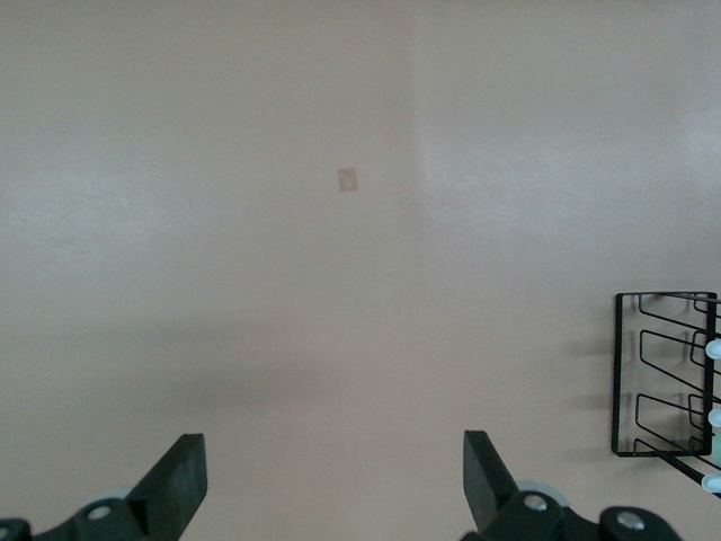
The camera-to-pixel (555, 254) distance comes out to 58.1 centimeters.
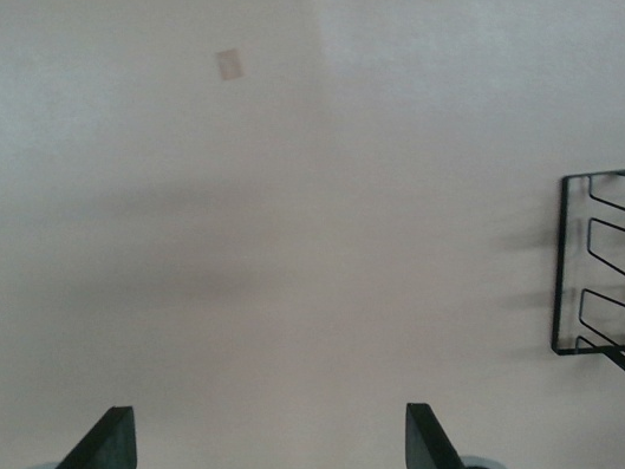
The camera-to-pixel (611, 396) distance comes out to 60.1 centimeters.
